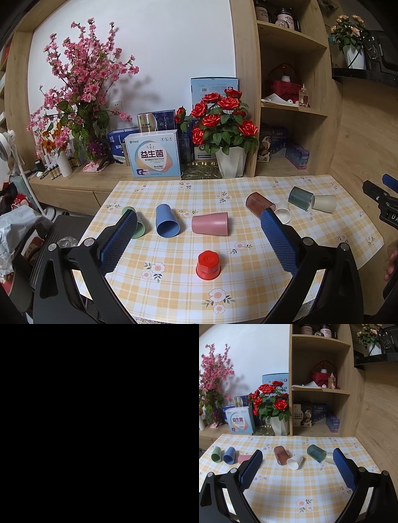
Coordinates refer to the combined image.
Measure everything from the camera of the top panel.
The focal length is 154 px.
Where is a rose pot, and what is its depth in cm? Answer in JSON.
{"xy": [230, 164], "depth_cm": 69.7}
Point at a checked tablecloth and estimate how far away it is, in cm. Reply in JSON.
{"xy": [174, 249], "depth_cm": 39.1}
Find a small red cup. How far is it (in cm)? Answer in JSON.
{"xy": [208, 266], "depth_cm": 28.1}
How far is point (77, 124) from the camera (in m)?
0.709
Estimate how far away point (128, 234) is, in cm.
9.3
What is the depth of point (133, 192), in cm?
64.6
